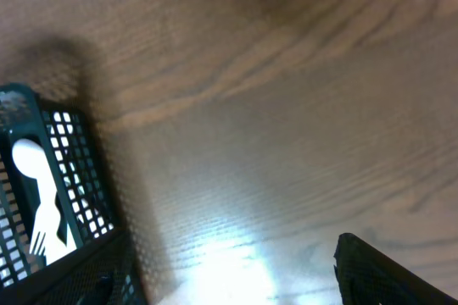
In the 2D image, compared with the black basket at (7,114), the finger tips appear lower.
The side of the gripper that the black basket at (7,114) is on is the left.
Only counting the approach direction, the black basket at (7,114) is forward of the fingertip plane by 0.191 meters.
